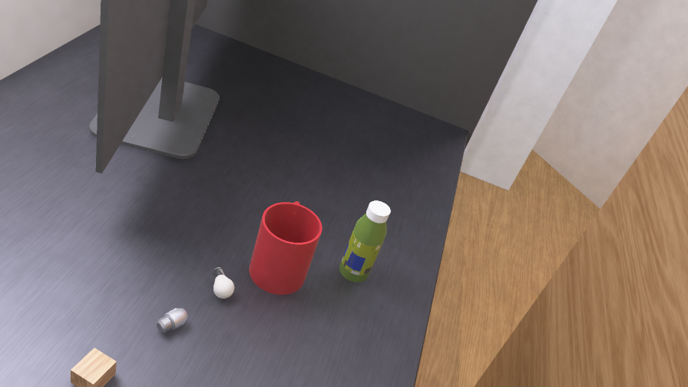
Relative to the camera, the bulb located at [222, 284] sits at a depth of 76.5cm.
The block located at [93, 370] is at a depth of 63.3cm.
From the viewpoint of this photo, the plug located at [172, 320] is 71.3cm away.
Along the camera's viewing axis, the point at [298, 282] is 81.0cm out.
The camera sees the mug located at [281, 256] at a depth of 76.7cm.
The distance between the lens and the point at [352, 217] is 97.4cm.
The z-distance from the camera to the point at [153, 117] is 101.5cm.
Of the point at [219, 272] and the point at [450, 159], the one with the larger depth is the point at [450, 159].
